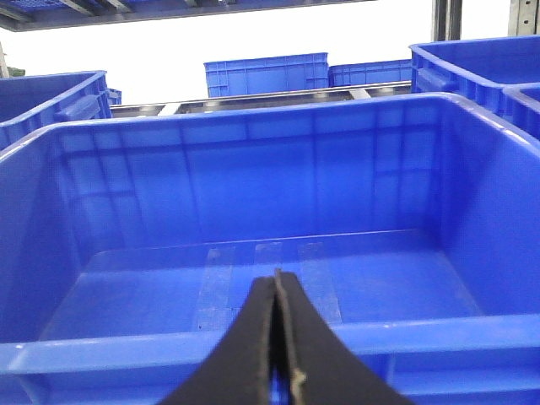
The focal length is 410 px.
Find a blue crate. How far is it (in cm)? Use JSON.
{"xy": [295, 72], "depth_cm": 148.2}
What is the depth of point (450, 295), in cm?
39.4
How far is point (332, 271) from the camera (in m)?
0.440
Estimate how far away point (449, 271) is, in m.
0.423
